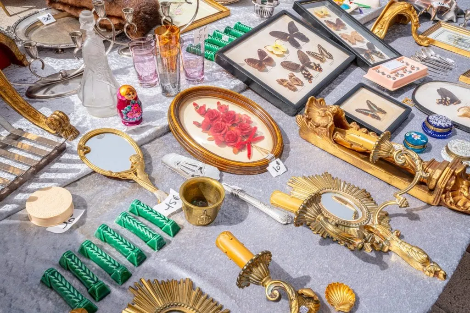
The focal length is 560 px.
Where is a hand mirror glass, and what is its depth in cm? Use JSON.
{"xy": [115, 157], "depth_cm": 118.9}
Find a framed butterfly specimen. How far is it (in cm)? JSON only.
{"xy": [285, 60], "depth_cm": 145.1}
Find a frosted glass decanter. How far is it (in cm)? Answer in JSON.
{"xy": [96, 73], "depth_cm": 123.9}
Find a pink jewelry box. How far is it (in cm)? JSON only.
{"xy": [396, 73], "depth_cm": 147.3}
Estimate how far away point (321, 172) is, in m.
1.245
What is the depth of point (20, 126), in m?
1.258
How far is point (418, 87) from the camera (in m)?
1.490
